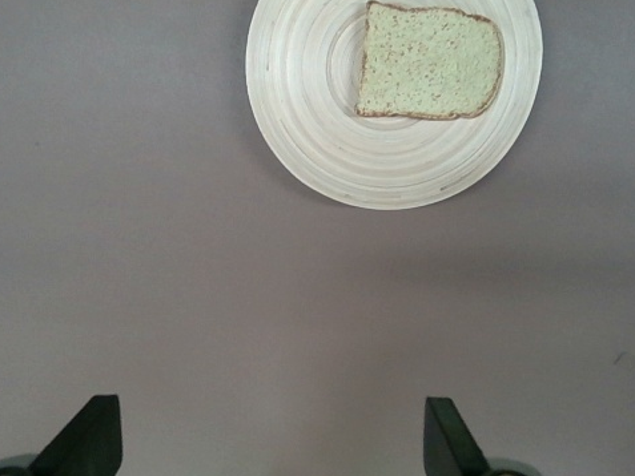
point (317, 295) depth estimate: 25.0 inches
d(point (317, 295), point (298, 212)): 4.2 inches
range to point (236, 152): 23.5 inches
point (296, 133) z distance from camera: 22.3 inches
